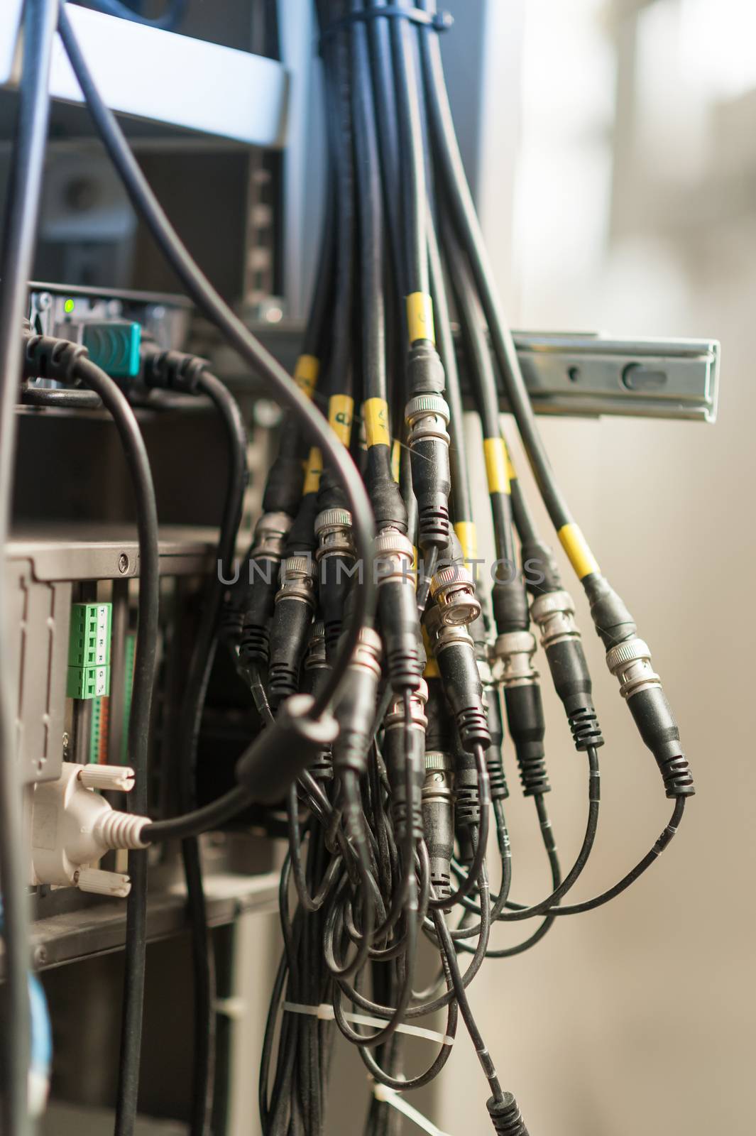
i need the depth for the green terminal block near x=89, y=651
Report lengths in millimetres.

Roughly 487 mm from the viewpoint.

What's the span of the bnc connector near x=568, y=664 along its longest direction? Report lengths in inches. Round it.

It's about 2 in long.

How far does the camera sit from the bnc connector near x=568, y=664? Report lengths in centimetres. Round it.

Its depth is about 48 cm.

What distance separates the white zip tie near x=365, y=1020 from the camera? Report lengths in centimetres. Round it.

Roughly 48 cm from the viewpoint.

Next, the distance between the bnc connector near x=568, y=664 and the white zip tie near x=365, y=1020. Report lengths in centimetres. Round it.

My estimate is 14 cm.

